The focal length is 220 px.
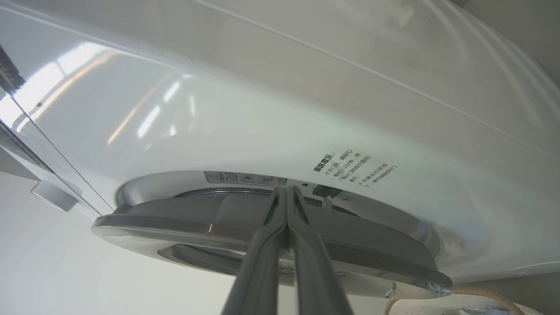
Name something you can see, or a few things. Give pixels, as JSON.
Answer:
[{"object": "small printed notice", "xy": [354, 169]}]

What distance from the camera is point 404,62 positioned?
0.154 meters
